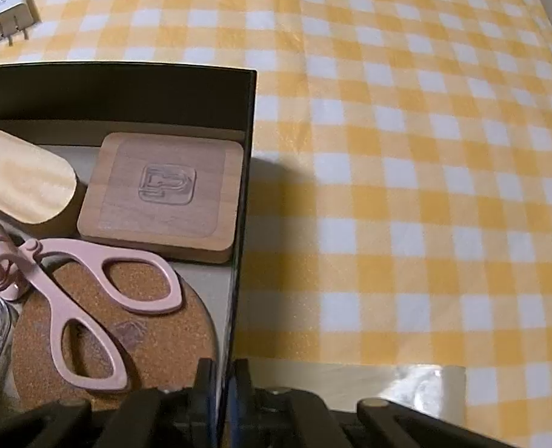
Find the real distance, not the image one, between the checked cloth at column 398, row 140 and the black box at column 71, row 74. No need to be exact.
18 cm.
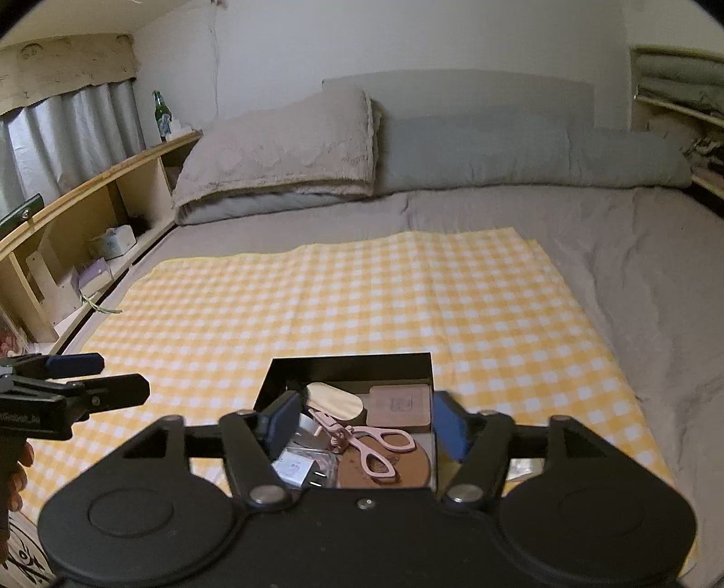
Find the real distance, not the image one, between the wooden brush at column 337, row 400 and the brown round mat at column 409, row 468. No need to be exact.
12 cm.
